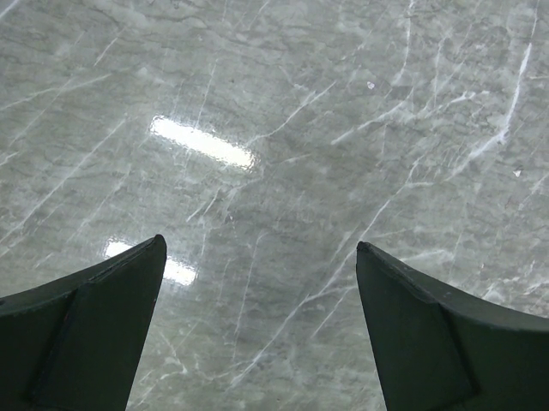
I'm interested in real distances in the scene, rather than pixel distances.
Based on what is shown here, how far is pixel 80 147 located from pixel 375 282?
0.891 feet

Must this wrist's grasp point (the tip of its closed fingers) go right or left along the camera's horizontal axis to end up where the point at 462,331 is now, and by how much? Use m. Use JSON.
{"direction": "right", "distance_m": 0.043}

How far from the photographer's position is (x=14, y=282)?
0.285 metres

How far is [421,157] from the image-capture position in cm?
32.3

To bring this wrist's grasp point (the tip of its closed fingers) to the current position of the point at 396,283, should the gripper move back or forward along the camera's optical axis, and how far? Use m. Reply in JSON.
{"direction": "back", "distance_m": 0.048}

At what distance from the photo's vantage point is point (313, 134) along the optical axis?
309mm

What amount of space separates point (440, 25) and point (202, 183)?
272 mm

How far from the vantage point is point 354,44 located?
12.18 inches

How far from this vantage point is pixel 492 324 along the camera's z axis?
0.201 feet

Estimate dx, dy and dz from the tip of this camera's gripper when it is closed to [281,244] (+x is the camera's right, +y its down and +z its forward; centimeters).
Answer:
(1.4, 1.6, 16.2)

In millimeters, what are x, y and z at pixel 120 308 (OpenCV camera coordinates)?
(-49, 32, 107)

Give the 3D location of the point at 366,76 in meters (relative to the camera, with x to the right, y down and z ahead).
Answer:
(0.087, -0.123, 0.313)

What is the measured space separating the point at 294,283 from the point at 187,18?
0.256 meters

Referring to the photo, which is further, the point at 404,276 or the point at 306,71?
the point at 306,71

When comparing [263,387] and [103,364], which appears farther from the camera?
[263,387]

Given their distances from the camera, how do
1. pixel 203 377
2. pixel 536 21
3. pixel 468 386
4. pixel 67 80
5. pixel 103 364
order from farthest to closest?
pixel 536 21, pixel 203 377, pixel 67 80, pixel 103 364, pixel 468 386

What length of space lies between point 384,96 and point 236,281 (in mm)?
222

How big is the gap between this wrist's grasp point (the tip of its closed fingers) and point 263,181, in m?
0.162

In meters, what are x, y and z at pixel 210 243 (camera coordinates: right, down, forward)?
(-0.056, 0.032, 0.303)

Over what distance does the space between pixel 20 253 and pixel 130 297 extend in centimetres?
23.9

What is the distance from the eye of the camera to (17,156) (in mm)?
280

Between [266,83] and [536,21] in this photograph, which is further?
[536,21]

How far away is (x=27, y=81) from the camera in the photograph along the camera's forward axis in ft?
0.910

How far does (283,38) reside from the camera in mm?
301

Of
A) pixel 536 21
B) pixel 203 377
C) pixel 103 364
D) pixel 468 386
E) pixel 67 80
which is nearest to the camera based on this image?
pixel 468 386

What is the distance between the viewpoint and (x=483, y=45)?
0.325 meters

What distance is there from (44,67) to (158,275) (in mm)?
246
